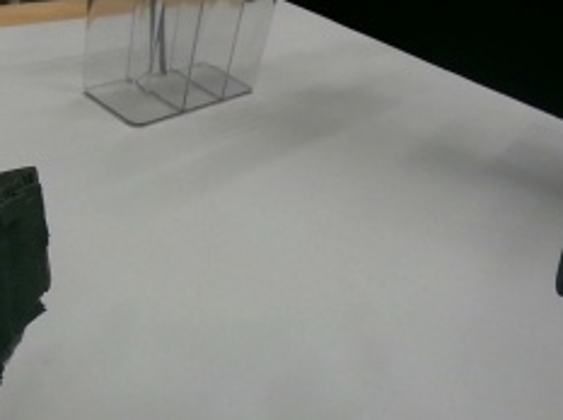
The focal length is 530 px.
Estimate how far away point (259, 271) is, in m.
0.254
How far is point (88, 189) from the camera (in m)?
0.277
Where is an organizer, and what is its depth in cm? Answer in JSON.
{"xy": [172, 27], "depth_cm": 31.8}
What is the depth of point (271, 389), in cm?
20.2
